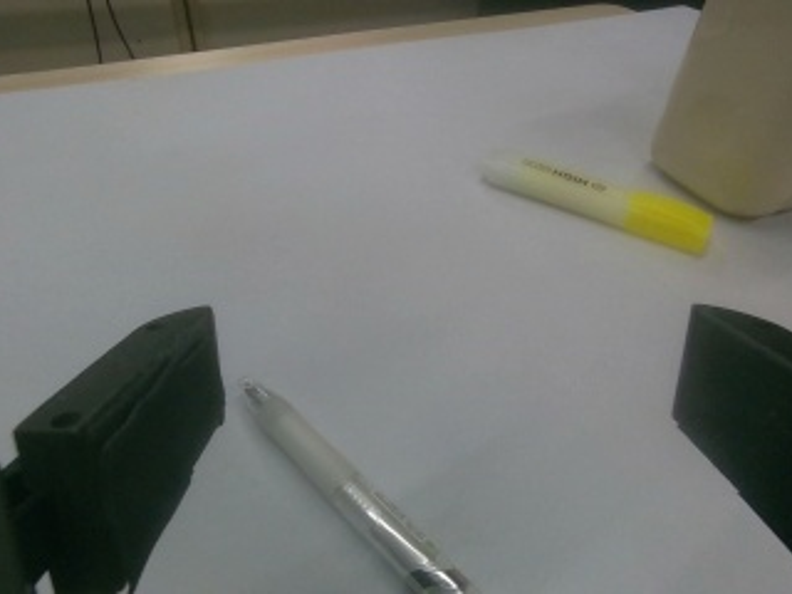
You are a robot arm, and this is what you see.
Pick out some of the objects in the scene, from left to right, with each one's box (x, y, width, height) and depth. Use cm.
silver pen: [240, 379, 238, 215]; 15.1 cm
yellow highlighter: [483, 153, 230, 102]; 26.3 cm

